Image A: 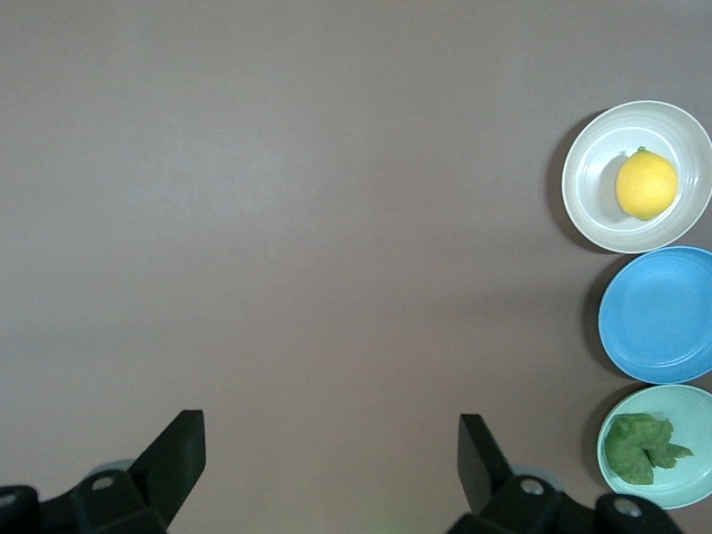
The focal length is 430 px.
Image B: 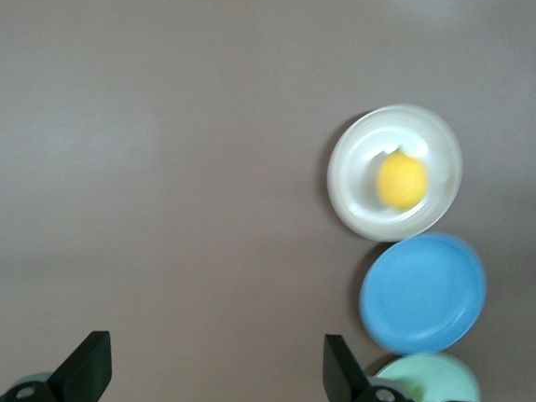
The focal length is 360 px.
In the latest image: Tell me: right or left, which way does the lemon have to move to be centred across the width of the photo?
left
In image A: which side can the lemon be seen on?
right
